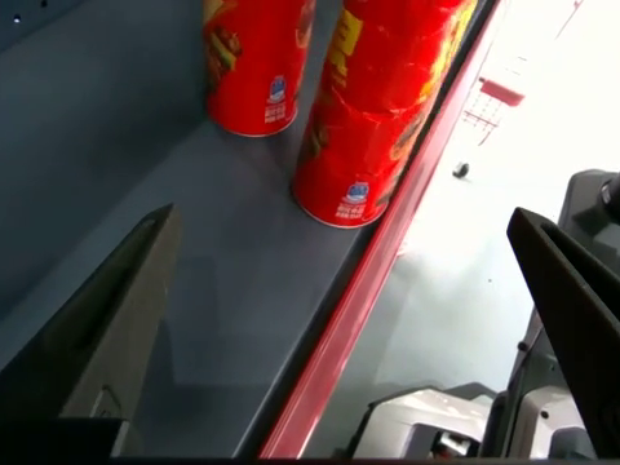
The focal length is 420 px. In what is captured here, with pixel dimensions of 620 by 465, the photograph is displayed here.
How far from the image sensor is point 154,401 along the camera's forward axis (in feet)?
0.671

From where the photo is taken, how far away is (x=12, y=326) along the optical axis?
21.3 centimetres

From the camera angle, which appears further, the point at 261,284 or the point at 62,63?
the point at 62,63

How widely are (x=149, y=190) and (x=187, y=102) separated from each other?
3.17 inches

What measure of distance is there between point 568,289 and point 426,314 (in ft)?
4.198

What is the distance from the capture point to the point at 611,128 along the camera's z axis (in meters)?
1.811

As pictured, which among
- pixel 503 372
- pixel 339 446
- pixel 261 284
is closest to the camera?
pixel 261 284

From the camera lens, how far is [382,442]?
927 millimetres

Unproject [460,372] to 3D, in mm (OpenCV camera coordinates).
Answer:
(447, 421, 1248)

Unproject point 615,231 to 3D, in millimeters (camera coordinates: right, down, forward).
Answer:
(372, 0, 509)

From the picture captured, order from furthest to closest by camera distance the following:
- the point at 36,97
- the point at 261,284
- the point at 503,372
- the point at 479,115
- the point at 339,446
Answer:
the point at 503,372 > the point at 339,446 > the point at 479,115 > the point at 36,97 > the point at 261,284

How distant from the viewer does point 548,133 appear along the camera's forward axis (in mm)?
1873

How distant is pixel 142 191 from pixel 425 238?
1.306 meters

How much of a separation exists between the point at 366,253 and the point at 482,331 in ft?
4.019

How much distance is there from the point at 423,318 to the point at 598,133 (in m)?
1.258

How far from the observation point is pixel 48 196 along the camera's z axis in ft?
0.833

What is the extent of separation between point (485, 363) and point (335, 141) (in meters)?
1.267

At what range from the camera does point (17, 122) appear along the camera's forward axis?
0.921 feet

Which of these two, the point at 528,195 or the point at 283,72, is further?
the point at 528,195

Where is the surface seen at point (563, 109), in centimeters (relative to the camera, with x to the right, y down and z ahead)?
(112.8, -54.8, 187.3)

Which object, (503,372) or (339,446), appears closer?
(339,446)

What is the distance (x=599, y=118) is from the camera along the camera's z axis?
1841mm

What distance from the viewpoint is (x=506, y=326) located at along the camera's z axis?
136.6cm
